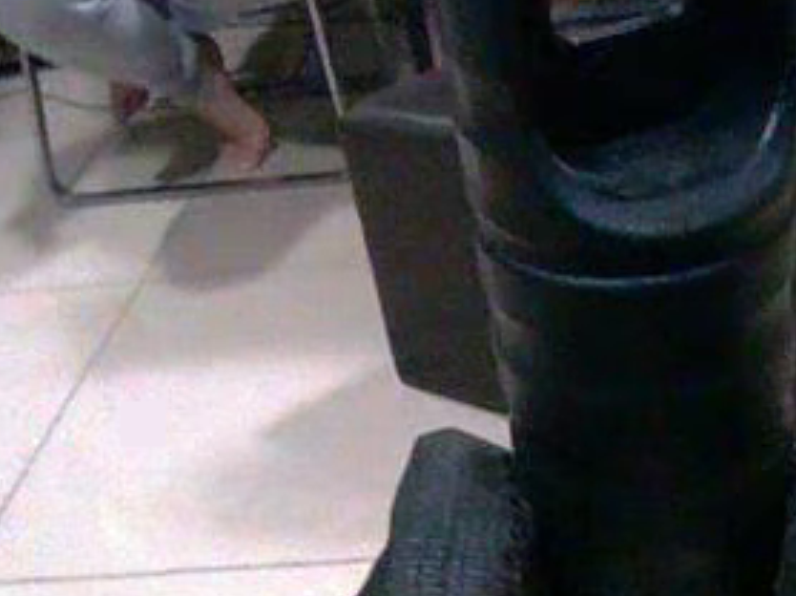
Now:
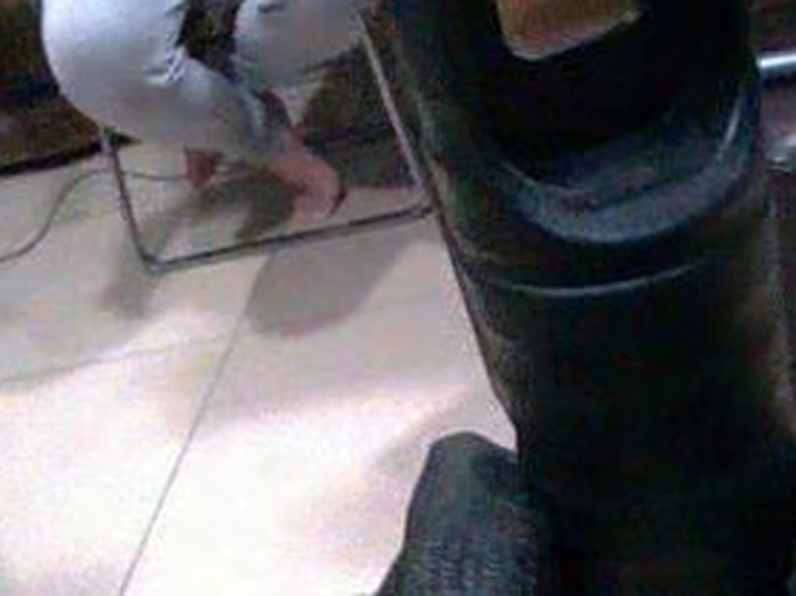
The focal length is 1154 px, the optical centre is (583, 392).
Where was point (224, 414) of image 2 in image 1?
[121, 361]
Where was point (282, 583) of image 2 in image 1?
[154, 545]
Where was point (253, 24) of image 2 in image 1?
out of view
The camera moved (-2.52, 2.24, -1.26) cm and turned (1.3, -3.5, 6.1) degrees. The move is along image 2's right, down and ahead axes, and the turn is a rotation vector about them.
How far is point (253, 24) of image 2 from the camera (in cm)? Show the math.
Same point in image 1: out of view, so can't triangulate
Depth ~ 136.5 cm
